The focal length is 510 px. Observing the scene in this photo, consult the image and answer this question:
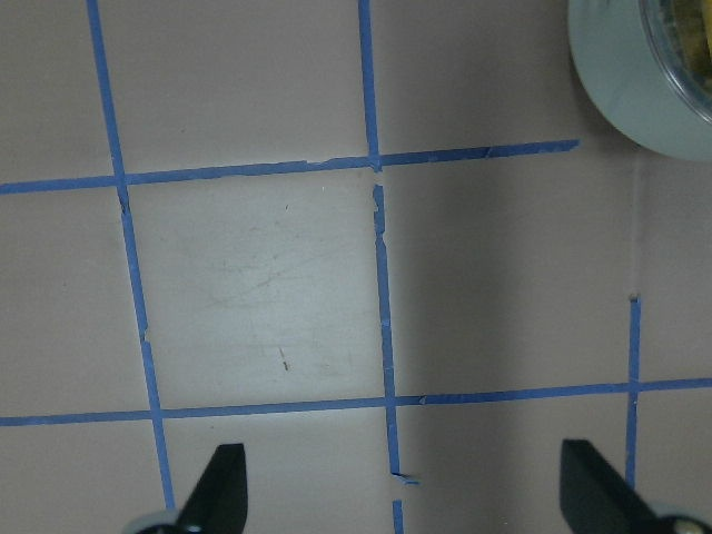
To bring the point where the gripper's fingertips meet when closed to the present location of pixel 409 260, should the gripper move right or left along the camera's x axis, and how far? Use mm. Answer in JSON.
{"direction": "right", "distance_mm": 34}

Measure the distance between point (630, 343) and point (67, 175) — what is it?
55.6 centimetres

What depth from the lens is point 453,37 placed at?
445mm

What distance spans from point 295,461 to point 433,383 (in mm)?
165

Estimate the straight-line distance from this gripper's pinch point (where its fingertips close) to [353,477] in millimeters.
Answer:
406

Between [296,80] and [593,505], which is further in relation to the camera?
[296,80]

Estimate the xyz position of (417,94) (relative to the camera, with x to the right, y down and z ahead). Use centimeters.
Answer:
(5.0, -15.2, 45.5)

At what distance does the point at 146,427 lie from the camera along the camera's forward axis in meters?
0.528

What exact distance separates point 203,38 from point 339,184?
0.569 feet

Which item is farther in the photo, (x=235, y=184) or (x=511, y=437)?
(x=511, y=437)

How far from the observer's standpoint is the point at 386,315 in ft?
1.631

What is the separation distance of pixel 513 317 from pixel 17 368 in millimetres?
498

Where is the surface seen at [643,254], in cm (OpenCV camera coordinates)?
(26.3, -1.1, 47.8)

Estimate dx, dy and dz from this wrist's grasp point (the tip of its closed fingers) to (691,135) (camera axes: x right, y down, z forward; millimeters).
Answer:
(219, -150, 197)

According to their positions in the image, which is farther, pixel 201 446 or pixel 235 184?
pixel 201 446

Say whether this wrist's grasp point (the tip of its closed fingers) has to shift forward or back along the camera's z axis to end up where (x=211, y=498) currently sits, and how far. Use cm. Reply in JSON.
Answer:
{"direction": "back", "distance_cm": 4.4}

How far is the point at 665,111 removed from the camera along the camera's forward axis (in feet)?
1.165

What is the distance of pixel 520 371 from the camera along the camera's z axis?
50.5 centimetres

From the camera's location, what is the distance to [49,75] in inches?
18.10

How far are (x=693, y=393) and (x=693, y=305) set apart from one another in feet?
0.297

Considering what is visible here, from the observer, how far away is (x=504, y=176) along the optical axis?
18.41 inches

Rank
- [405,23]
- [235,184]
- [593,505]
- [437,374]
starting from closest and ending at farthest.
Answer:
[593,505], [405,23], [235,184], [437,374]

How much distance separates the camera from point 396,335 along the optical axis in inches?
19.71

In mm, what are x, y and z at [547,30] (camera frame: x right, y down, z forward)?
(161, -203, 442)

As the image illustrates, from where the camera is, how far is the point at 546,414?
1.685ft

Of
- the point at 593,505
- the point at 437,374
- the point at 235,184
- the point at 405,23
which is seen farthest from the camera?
the point at 437,374

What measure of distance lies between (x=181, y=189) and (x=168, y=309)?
11.8cm
